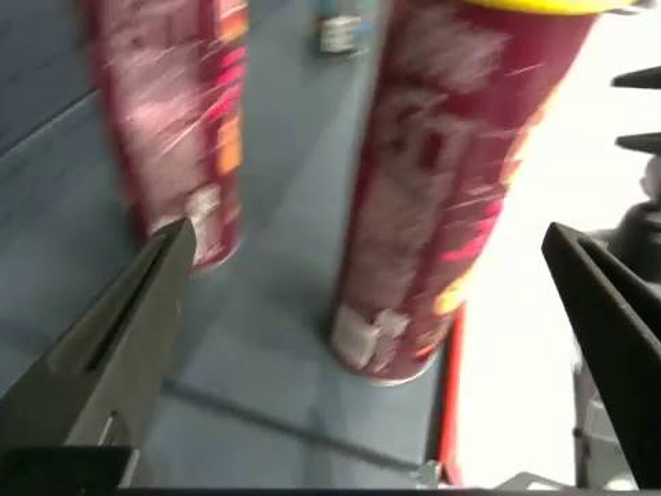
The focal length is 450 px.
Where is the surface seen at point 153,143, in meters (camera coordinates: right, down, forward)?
(-0.088, -0.051, 0.226)

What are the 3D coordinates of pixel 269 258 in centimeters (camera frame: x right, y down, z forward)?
(-4.3, 0.7, 31.6)

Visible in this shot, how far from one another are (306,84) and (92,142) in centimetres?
23.8

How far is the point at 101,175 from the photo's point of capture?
1.213 feet

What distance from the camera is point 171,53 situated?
202 mm

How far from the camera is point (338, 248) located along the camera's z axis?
32.2cm

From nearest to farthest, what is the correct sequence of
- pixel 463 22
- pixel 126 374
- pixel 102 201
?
1. pixel 126 374
2. pixel 463 22
3. pixel 102 201

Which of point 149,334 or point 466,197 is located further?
point 466,197

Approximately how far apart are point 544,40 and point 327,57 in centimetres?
47.7

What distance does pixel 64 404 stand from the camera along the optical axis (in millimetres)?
70

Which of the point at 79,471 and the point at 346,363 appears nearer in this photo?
the point at 79,471

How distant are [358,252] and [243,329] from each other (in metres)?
0.106

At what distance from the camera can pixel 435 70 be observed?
138mm

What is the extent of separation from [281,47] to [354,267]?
17.41 inches

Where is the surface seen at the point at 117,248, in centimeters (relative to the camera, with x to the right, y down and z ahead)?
(-14.9, 0.1, 31.9)

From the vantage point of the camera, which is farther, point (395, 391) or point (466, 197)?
point (395, 391)

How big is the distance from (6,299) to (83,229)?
0.067 meters

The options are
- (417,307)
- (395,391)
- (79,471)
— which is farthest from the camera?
(395,391)

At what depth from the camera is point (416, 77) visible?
0.143 meters

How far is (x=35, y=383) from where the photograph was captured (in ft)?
0.241

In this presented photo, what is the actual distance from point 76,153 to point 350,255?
25.3 centimetres

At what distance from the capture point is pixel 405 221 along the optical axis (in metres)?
0.175

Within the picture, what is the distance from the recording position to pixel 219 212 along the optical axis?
0.900ft
